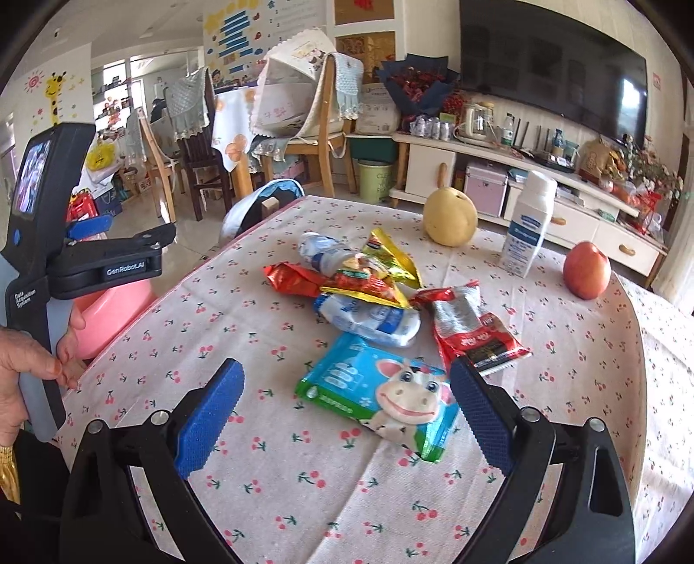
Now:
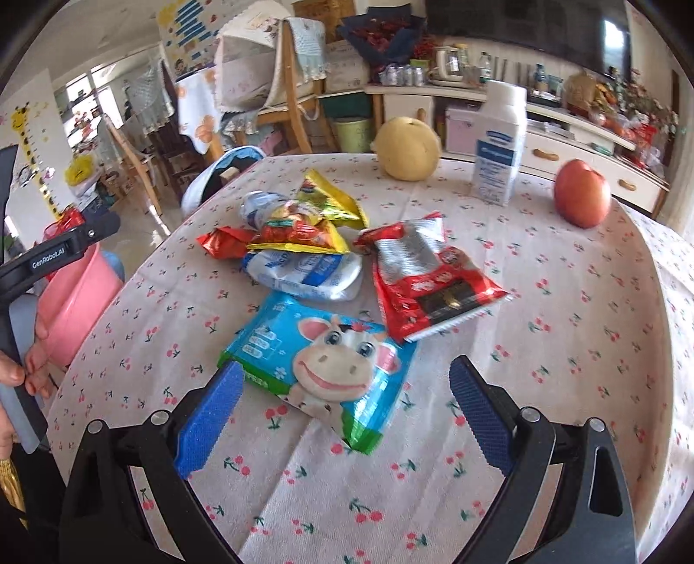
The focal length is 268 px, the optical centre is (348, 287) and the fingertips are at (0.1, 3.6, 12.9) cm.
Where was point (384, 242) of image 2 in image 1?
[439, 303]
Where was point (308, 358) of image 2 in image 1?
[387, 391]
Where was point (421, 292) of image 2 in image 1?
[467, 346]
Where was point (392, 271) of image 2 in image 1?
[446, 328]
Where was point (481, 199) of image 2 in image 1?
[506, 270]
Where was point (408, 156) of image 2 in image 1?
[453, 226]
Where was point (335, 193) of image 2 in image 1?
[397, 253]
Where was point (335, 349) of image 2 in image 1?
[408, 385]
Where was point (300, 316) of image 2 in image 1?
[378, 357]
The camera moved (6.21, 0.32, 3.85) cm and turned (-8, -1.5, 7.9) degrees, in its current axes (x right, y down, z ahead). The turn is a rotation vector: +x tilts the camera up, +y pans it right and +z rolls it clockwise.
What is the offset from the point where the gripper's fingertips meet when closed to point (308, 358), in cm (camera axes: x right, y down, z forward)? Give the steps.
In image 1: (387, 391)
Lens distortion: small
With the camera's turn undone = (387, 391) rotated by (8, 1.5, -7.9) degrees = (403, 344)
Shift in x = 403 - 308 = 95 px
Pixels from centre = 403 - 348 = 55 px
Depth = (focal length × move right - pixels from centre × move ahead) / shift = (268 × 6.21 - 55 × 3.85) / 95 = (1664.28 - 211.75) / 95 = 1452.53 / 95 = 15.3 cm
Right of the camera ≈ -2.4 cm
Down from the camera ≈ 4.2 cm
From the fingertips = (right, down, depth) - fingertips = (-2.4, 4.2, 15.3) - (0.1, 3.6, 12.9) = (-2.5, 0.6, 2.4) cm
Between the fingers? no
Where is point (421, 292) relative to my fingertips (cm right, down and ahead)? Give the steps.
In image 1: (467, 346)
Lens distortion: too large to triangulate
Depth by eye ≈ 16.7 cm
Right of the camera ≈ 4.7 cm
Down from the camera ≈ 0.3 cm
From the fingertips = (right, down, depth) - fingertips = (4.7, 0.3, 16.7) - (0.1, 3.6, 12.9) = (4.6, -3.3, 3.8) cm
Between the fingers? no
